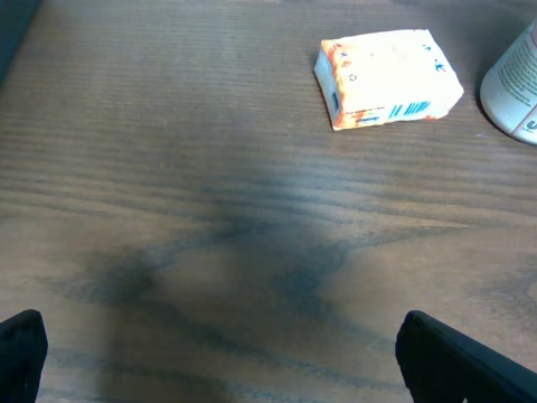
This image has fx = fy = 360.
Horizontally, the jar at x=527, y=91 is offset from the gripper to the right.
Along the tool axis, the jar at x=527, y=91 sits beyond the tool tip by 0.141 m.
